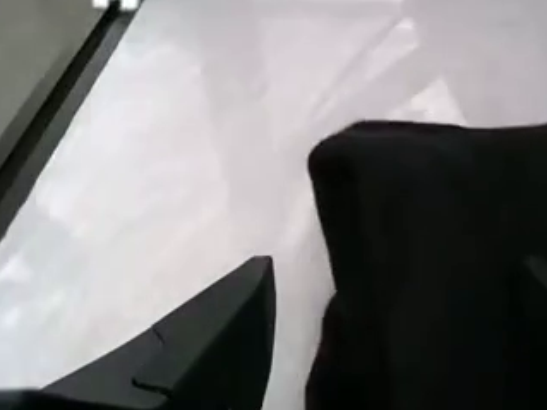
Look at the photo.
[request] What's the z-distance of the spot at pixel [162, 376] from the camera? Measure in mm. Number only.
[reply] 64
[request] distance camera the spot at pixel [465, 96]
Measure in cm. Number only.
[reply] 19.1
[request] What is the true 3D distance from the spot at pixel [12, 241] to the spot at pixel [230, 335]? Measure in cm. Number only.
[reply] 11.1
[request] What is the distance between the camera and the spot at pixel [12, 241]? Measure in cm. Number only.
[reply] 16.5
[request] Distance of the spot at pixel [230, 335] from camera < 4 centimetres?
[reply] no
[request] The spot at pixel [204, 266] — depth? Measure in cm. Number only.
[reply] 15.5
